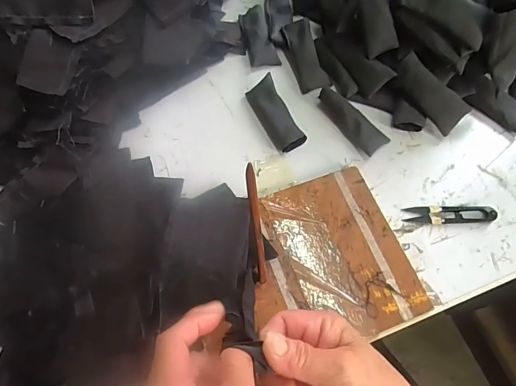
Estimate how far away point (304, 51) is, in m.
0.508
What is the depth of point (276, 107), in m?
0.464
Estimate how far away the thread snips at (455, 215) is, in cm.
42.5
